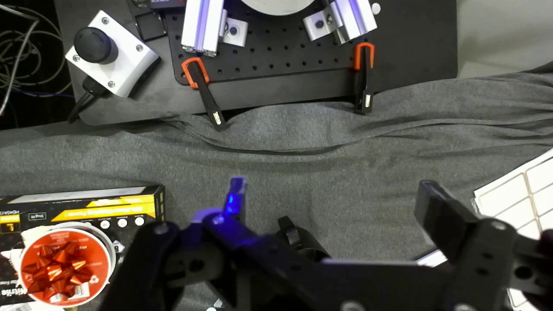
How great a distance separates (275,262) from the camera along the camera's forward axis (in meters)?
0.086

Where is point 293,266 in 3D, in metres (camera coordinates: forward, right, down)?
(0.085, 0.005, 0.029)

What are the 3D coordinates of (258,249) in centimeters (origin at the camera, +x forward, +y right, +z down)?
(9.1, -0.5, 2.7)

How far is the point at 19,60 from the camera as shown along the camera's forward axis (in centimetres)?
104.1

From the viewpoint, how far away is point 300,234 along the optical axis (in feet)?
1.504

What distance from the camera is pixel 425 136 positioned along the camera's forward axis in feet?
1.695

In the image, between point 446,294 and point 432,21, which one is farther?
point 432,21

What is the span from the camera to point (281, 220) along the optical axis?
0.476 meters

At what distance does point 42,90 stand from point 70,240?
37.02 inches

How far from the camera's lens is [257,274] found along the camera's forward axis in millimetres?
89

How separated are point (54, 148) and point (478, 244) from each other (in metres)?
0.498

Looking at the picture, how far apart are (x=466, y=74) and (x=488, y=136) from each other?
59.0 centimetres

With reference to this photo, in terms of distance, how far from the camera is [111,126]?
45.4 centimetres

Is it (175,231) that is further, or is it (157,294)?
(175,231)

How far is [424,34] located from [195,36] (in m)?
0.358

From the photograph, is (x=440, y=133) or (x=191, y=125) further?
(x=440, y=133)

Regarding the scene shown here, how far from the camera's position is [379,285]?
87 millimetres
